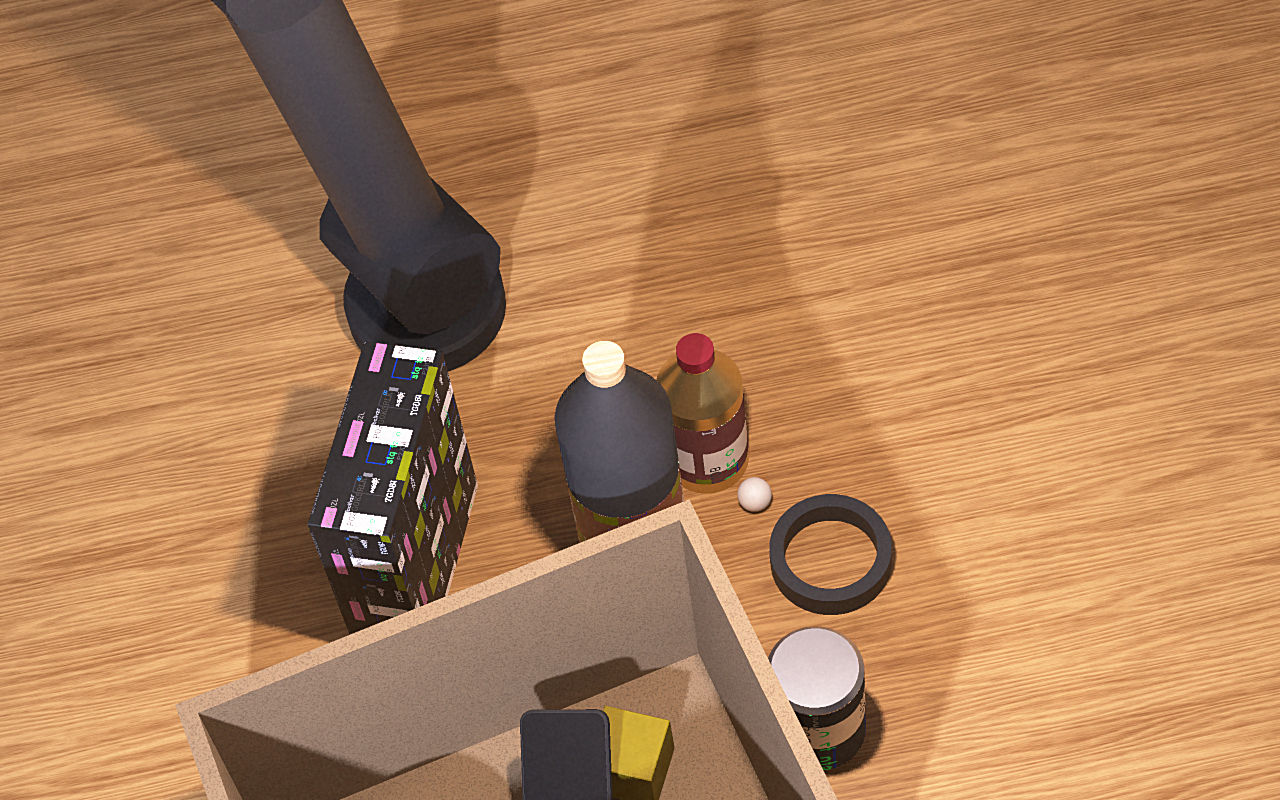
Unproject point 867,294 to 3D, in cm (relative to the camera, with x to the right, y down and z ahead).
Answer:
(19.7, -9.1, 230.8)

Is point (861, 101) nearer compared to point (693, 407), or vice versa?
point (693, 407)

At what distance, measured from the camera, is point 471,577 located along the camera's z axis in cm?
219.1

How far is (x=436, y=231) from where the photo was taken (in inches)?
86.19

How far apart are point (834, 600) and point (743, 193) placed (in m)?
0.431

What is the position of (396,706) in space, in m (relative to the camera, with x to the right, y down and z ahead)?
(-0.184, 0.231, 2.007)

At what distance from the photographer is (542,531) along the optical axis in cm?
220.9

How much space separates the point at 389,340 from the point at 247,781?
44.2cm

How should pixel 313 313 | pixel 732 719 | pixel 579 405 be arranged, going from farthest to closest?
pixel 313 313 → pixel 732 719 → pixel 579 405

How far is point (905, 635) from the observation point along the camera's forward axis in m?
2.131

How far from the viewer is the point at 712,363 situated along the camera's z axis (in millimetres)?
2097

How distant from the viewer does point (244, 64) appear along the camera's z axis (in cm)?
250.4

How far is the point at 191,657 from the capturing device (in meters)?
2.173

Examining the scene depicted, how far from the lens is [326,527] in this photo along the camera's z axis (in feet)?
6.521

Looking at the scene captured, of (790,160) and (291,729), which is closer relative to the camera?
(291,729)

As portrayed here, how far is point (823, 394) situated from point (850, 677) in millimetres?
339

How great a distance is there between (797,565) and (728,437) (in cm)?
12.1
